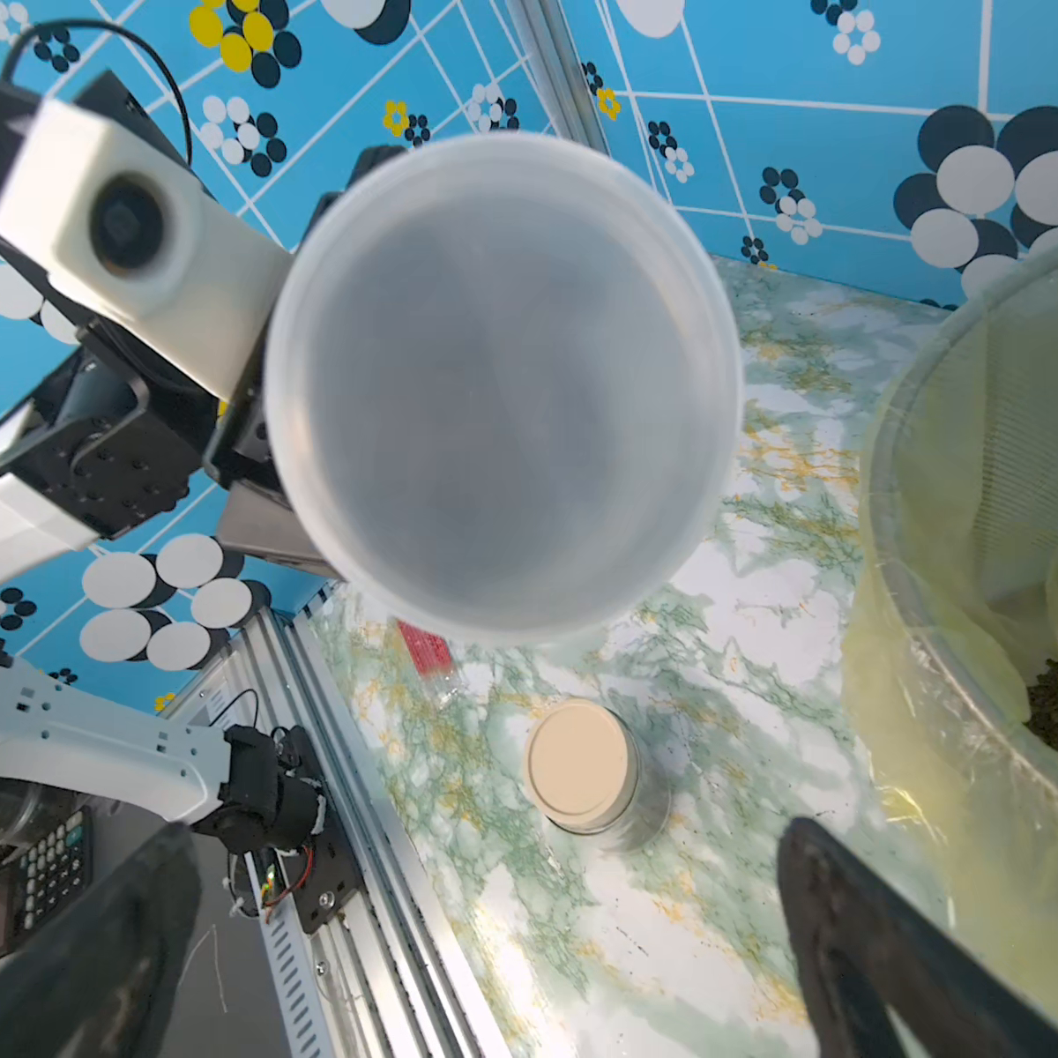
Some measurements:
The lid at (x=580, y=762): how wide?
A) 34 mm B) 51 mm C) 77 mm
=> C
What's the range from the camera to the lid at (x=580, y=762)?
A) 404 mm B) 245 mm
=> A
